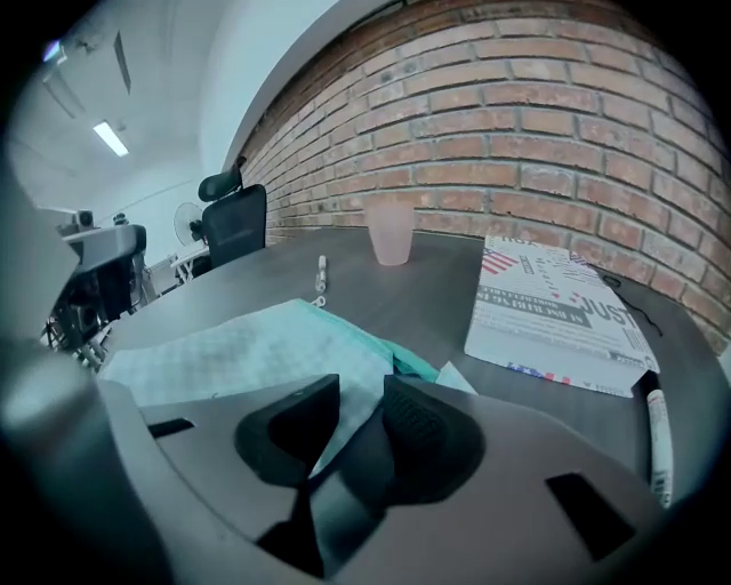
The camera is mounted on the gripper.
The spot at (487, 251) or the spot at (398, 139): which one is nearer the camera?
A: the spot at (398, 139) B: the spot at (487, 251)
B
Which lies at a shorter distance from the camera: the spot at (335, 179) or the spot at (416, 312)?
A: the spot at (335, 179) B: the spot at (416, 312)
B
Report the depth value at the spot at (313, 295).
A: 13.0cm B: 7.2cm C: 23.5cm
C
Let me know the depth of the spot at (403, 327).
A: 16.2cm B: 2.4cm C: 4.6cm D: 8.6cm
A
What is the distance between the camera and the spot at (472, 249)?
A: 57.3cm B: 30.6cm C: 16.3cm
B
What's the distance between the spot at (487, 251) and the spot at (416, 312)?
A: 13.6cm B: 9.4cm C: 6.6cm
A
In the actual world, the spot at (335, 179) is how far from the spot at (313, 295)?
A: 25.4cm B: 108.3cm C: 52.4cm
C
